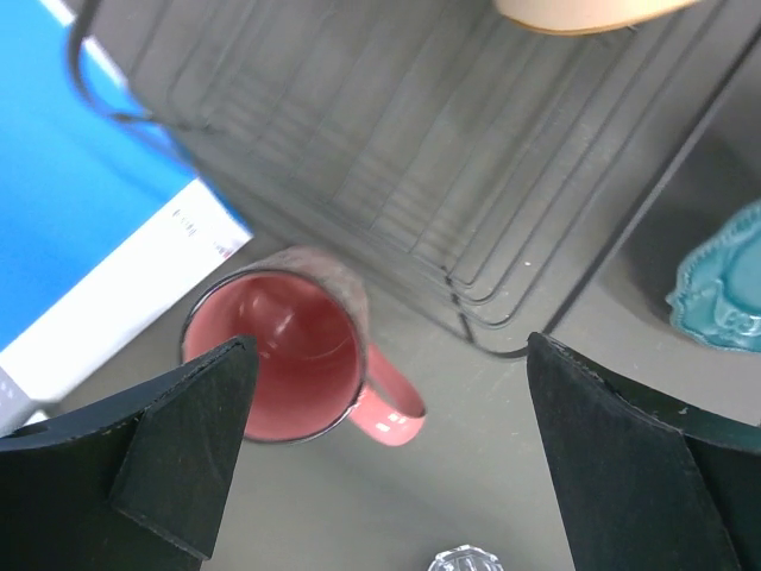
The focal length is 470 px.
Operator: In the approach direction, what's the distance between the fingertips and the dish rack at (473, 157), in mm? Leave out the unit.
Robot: 188
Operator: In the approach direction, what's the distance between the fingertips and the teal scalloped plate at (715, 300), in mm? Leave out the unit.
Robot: 119
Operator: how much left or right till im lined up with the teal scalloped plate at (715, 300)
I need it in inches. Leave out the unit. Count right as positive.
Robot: +8.9
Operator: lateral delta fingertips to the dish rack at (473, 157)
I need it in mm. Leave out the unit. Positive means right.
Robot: +56
